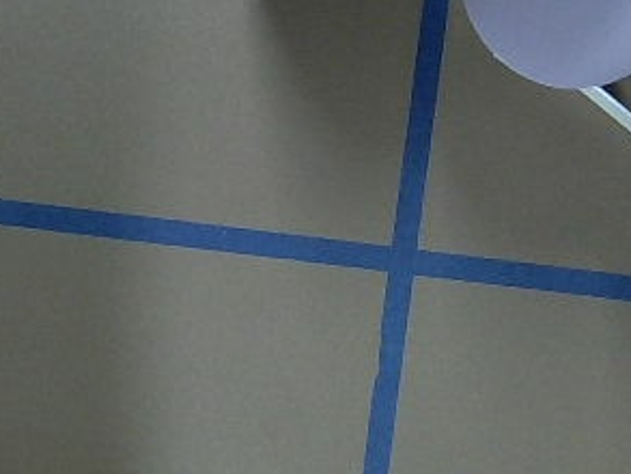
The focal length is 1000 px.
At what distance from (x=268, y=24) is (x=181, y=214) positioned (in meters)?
0.081

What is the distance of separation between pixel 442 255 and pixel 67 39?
16.8 cm

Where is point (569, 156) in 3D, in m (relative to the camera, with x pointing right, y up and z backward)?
(0.098, 0.032, -0.396)

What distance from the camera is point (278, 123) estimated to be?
1.268 feet

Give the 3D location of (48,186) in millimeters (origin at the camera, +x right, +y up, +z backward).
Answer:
(-104, 20, -380)

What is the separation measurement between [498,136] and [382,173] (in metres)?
0.047

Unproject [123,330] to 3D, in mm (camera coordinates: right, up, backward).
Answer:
(-75, -37, -385)

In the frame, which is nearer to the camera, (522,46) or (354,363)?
(522,46)

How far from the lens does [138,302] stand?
385 mm

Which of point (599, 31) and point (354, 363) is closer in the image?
point (599, 31)

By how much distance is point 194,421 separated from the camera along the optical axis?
38.8 centimetres

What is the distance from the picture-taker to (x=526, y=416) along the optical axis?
1.309 feet

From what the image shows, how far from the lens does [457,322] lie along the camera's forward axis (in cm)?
39.5

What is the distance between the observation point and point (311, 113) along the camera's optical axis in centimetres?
38.7

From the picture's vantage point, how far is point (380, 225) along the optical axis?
15.42 inches

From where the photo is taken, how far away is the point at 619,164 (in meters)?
0.398

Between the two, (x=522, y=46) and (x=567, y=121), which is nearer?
(x=522, y=46)

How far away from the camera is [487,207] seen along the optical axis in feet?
1.295

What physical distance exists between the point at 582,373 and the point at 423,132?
0.369 feet

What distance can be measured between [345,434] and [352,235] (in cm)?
7.7

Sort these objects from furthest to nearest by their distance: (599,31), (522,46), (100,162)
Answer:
(100,162), (522,46), (599,31)

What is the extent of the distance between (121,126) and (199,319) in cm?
8.1

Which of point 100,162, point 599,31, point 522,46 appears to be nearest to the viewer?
point 599,31
